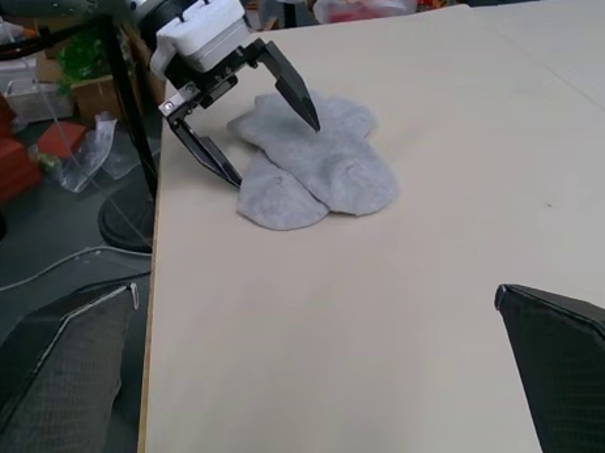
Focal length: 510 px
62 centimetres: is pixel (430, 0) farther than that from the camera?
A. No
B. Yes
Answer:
B
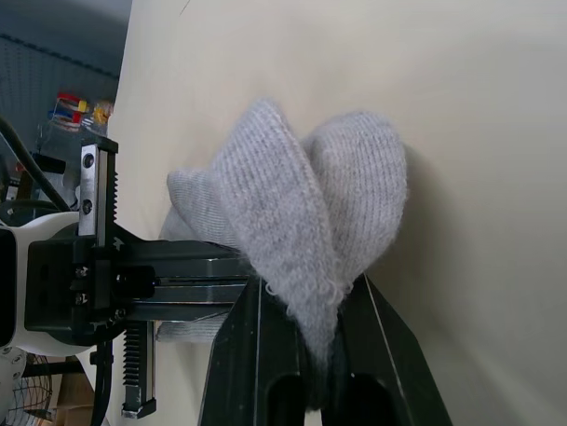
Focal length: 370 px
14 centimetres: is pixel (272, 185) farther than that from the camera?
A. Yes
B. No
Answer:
B
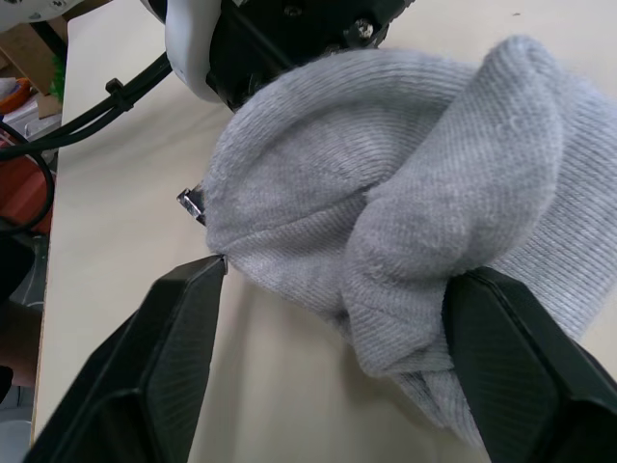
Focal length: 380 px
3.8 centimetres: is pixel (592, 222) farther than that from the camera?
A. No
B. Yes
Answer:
B
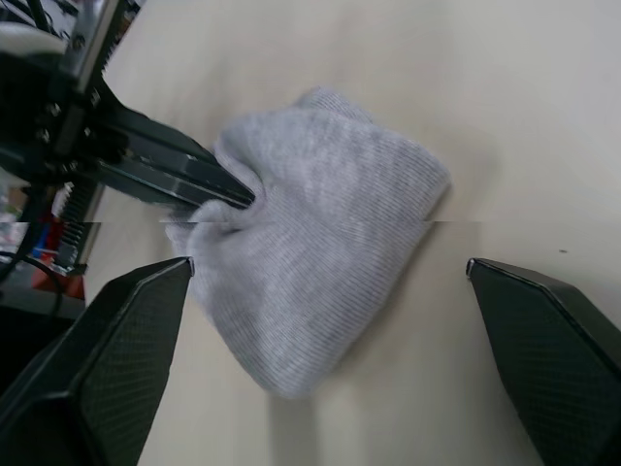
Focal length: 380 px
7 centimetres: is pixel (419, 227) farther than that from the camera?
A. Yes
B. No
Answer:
A
